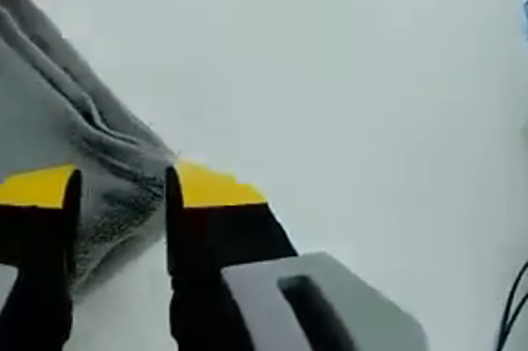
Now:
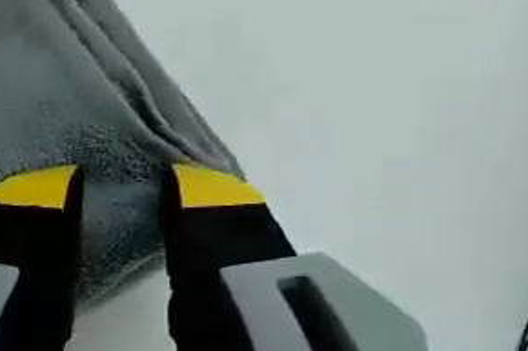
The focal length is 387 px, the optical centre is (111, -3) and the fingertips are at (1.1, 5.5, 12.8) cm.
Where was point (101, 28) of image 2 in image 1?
[66, 72]
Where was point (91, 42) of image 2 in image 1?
[61, 85]
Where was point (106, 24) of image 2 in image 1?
[70, 69]
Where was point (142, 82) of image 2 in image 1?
[109, 121]
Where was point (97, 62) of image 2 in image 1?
[69, 102]
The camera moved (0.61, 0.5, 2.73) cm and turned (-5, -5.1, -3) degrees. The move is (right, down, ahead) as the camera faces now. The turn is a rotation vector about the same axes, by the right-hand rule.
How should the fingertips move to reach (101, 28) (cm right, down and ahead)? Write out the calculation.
In image 1: (66, 72)
Lens distortion: small
Without the rotation = (66, 72) rotated by (5, 5.1, 3) degrees = (98, 36)
Disparity in y = 36 - 28 = 8 px, too small to triangulate
Estimated depth ~ 16.6 cm
Right of the camera = (x - centre x) * depth / focal length = (101 - 111) * 16.6 / 387 = -0.4 cm
Down from the camera = (y - centre y) * depth / focal length = (28 - (-3)) * 16.6 / 387 = 1.3 cm
From the fingertips = (right, down, depth) - fingertips = (-0.4, 1.3, 16.6) - (1.1, 5.5, 12.8) = (-1.5, -4.2, 3.8) cm
Would closing now pinch that exact spot? no
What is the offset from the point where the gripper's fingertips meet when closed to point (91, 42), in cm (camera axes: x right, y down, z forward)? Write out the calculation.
In image 1: (61, 85)
Lens distortion: small
Without the rotation = (61, 85) rotated by (5, 5.1, 3) degrees = (93, 48)
Disparity in y = 48 - 42 = 6 px, too small to triangulate
Estimated depth ~ 15.6 cm
Right of the camera = (x - centre x) * depth / focal length = (91 - 111) * 15.6 / 387 = -0.8 cm
Down from the camera = (y - centre y) * depth / focal length = (42 - (-3)) * 15.6 / 387 = 1.8 cm
From the fingertips = (right, down, depth) - fingertips = (-0.8, 1.8, 15.6) - (1.1, 5.5, 12.8) = (-1.9, -3.7, 2.8) cm
Would closing now pinch that exact spot? no
